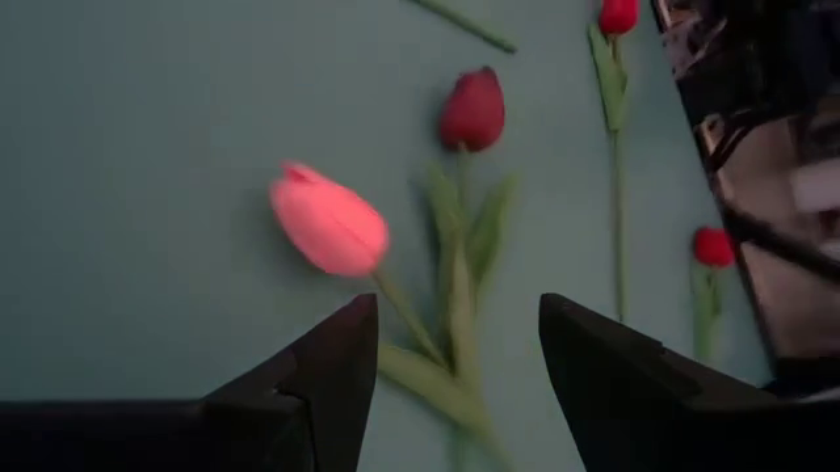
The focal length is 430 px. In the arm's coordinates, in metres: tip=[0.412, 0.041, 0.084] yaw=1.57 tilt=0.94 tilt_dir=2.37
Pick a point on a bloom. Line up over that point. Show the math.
Bloom: pixel (334, 224)
Where the gripper would land: (305, 329)
Error right in the image ~ -0.007 m (measured in the arm's xy plane; from this camera angle, the point appears right of the landing spot)
Error up in the image ~ 0.035 m
Image right, in the arm's axes = (cos(yaw), sin(yaw)) = (cos(1.57), sin(1.57)) = (0.001, 1.000)
Image up, in the arm's axes = (-sin(yaw), cos(yaw)) = (-1.000, 0.001)
Move = error right * image right + error up * image up = -0.007 * (0.001, 1.000) + 0.035 * (-1.000, 0.001) = (-0.035, -0.007) m
Goal = tip + move = (0.412, 0.041) + (-0.035, -0.007) = (0.377, 0.034) m
Distance to move = sqrt((-0.035)**2 + (-0.007)**2) = 0.036 m
Lined up before moving (within 0.02 m)? 0.036 >= 0.02, so no
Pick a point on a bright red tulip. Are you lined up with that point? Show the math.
Bright red tulip: pixel (474, 110)
Where the gripper would land: (305, 329)
Error right in the image ~ 0.066 m
Error up in the image ~ 0.110 m
Image right, in the arm's axes = (cos(yaw), sin(yaw)) = (cos(1.57), sin(1.57)) = (0.001, 1.000)
Image up, in the arm's axes = (-sin(yaw), cos(yaw)) = (-1.000, 0.001)
Move = error right * image right + error up * image up = 0.066 * (0.001, 1.000) + 0.110 * (-1.000, 0.001) = (-0.110, 0.066) m
Goal = tip + move = (0.412, 0.041) + (-0.110, 0.066) = (0.302, 0.107) m
Distance to move = sqrt((-0.110)**2 + 0.066**2) = 0.128 m
Lined up (within 0.02 m)? 0.128 >= 0.02, so no
